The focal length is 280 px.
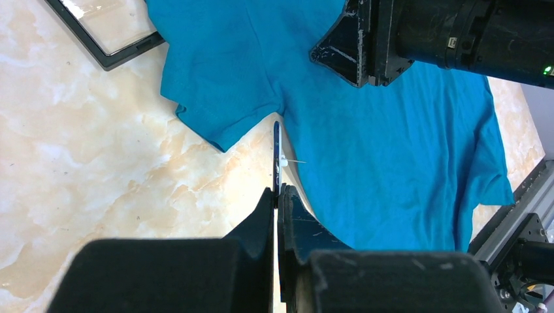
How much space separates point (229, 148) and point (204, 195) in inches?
1.78

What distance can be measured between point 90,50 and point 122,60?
21 mm

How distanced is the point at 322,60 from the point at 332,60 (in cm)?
1.3

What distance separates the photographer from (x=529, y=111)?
0.57 m

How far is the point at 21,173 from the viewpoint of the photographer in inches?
7.23

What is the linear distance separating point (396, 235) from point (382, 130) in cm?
12.9

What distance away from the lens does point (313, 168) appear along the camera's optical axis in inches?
11.42

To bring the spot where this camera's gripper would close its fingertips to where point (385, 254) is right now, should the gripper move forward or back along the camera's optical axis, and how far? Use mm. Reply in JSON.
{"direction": "back", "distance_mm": 117}

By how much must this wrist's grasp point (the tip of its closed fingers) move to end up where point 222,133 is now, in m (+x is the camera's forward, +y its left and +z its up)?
(0.095, 0.051, 0.039)

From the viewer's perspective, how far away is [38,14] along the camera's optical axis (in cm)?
19.9

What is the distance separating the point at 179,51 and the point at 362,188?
233mm

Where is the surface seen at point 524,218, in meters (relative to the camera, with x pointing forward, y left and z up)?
(0.488, -0.424, -0.109)

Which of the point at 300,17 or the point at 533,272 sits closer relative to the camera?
the point at 300,17

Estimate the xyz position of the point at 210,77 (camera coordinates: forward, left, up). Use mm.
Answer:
(243, 62, 68)

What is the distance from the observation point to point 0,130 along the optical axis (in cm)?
18.2

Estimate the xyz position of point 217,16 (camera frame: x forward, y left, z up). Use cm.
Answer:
(25.4, 5.8, 12.7)

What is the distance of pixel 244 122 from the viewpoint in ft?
0.84

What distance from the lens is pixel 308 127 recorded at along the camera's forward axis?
0.29 meters

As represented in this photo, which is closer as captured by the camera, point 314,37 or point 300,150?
point 300,150

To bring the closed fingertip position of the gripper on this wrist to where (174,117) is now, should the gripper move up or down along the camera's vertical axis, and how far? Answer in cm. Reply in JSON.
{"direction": "up", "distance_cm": 5.2}

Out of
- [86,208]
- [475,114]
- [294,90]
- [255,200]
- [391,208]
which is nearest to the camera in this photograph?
[86,208]

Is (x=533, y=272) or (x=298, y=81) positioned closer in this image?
(x=298, y=81)

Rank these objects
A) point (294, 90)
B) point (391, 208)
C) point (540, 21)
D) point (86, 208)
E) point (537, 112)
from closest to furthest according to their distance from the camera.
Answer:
point (540, 21), point (86, 208), point (294, 90), point (391, 208), point (537, 112)

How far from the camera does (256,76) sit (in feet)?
0.89

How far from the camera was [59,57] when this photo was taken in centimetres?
20.2

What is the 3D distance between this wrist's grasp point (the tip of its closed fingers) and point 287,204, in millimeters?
34

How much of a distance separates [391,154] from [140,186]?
28.2 centimetres
